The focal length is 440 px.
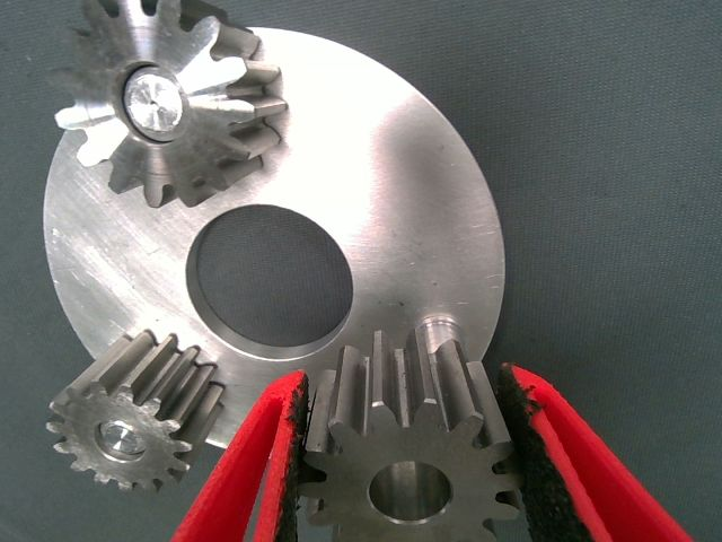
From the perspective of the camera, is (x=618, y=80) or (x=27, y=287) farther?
(x=27, y=287)

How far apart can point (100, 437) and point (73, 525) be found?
104 millimetres

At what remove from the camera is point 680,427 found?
0.486 feet

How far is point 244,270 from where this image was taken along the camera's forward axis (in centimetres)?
13.4

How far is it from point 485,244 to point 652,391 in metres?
0.08

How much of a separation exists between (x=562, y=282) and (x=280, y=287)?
8.5 cm

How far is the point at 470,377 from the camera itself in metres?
0.09

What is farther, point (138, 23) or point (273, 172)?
point (273, 172)

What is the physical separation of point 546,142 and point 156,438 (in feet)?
0.43

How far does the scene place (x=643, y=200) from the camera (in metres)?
0.12

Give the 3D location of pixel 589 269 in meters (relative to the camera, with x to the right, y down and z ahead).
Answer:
(0.066, -0.003, 0.127)

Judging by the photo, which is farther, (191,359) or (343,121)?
(191,359)

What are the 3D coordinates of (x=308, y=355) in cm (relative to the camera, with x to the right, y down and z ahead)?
(-1.8, 2.4, 13.8)

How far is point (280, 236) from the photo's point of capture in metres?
0.13

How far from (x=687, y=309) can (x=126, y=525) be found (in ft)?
0.75

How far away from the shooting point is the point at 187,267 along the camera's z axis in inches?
5.09

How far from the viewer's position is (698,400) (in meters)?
0.14

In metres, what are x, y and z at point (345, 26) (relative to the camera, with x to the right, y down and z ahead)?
(-0.005, -0.062, 0.105)

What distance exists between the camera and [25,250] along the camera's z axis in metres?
0.13

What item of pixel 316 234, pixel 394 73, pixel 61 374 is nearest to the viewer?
pixel 394 73

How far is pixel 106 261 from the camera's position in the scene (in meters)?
0.13

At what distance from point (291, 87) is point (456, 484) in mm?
95

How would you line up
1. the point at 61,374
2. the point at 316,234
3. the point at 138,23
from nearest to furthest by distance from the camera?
the point at 138,23 → the point at 316,234 → the point at 61,374
